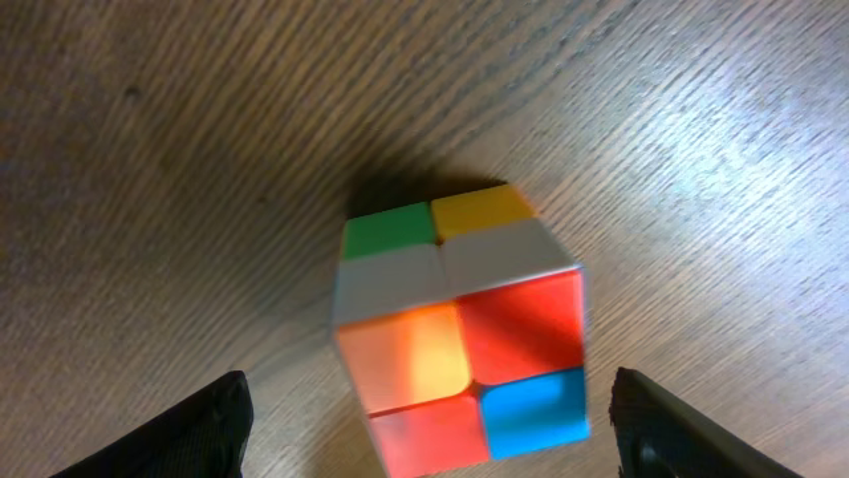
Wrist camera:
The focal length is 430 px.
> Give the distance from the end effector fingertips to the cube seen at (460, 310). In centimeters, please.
2.5 cm
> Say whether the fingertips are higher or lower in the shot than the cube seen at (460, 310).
lower
